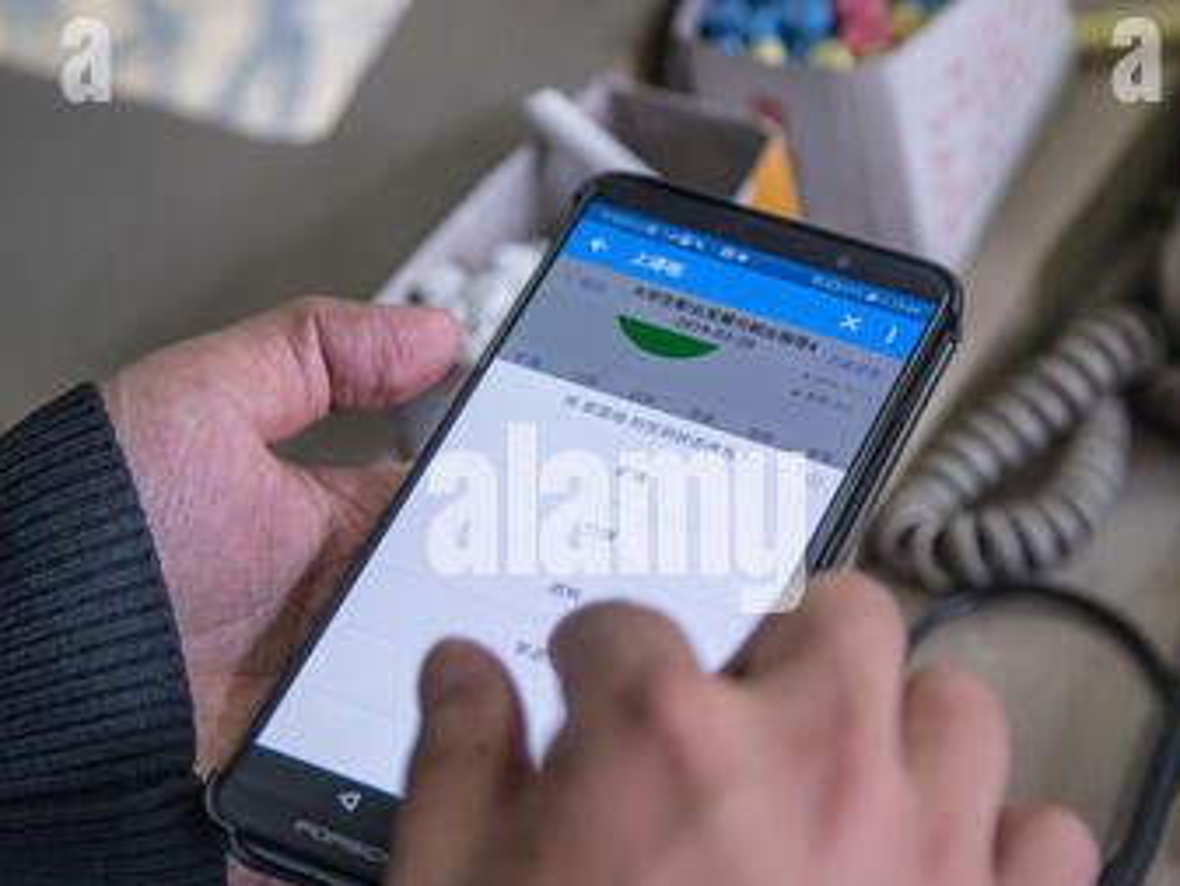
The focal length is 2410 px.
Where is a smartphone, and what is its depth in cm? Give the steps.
Pixel: (600, 492)
Opposite edges: (229, 835), (873, 246)
Apparent span = √((873 - 229)² + (835 - 246)²) = 873 px
Real span ≈ 16.1 cm
Distance = focal length × real span / apparent span = 2410 × 16.1 / 873 = 44.4 cm
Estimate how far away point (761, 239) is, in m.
0.461
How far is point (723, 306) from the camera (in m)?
0.456
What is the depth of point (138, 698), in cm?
43.6
